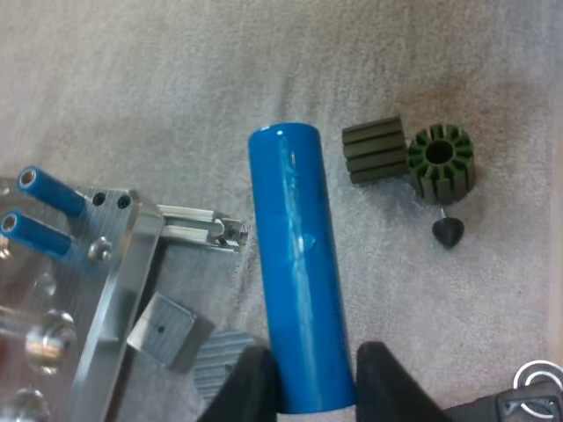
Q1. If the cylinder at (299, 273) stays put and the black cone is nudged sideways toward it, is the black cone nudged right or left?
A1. Left

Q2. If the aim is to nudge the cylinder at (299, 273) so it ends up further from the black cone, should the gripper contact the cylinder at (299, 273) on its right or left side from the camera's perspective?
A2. Right

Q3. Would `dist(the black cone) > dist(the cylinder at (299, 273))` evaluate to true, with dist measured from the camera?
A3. Yes

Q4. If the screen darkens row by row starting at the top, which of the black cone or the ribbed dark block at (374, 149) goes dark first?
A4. The ribbed dark block

